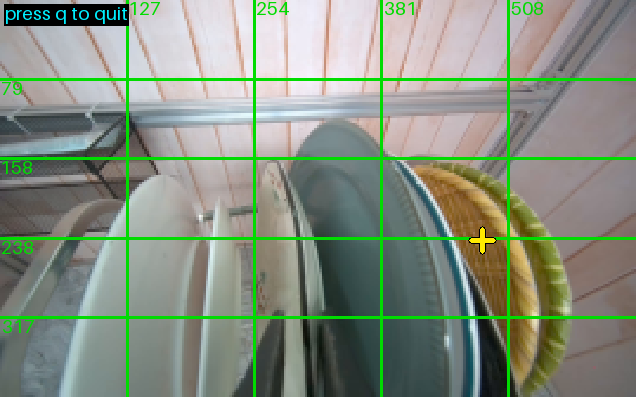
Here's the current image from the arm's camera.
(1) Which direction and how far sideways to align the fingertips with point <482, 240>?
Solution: Right: 0.116 m.
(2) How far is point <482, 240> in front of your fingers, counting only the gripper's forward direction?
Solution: 0.056 m.
